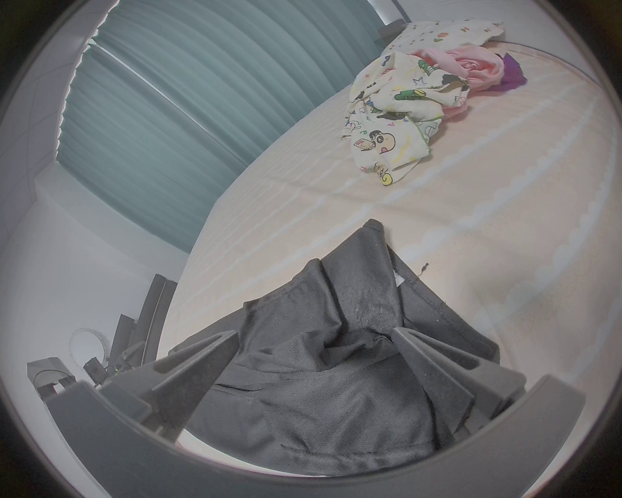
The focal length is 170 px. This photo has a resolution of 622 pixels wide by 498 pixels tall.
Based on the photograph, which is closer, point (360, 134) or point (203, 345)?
point (203, 345)

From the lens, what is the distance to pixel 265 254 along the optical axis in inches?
11.51

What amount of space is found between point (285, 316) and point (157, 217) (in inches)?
98.09

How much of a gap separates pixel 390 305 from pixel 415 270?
0.120ft

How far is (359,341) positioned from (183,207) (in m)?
2.278

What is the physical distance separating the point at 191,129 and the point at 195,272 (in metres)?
1.397

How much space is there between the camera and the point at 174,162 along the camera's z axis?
1.269 metres

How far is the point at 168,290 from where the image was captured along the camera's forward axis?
1.675 meters

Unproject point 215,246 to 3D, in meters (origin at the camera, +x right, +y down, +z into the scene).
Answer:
(-0.333, -0.008, 0.539)

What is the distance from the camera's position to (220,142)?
1.238 metres

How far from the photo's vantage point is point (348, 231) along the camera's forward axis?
196mm

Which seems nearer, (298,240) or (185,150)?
(298,240)

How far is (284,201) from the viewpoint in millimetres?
350

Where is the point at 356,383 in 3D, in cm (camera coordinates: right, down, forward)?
(3.4, 10.0, 10.2)

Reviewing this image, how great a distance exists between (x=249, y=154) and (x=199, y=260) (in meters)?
1.180

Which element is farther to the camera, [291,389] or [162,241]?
[162,241]

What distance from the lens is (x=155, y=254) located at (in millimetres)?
1743

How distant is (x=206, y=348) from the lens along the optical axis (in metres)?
0.063

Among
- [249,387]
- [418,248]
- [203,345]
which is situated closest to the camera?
[203,345]

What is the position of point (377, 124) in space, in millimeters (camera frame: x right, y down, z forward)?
(95, -177, 196)

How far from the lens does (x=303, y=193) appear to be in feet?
1.034

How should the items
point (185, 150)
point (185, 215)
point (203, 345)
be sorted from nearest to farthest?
point (203, 345) < point (185, 150) < point (185, 215)

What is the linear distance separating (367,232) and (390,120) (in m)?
0.182
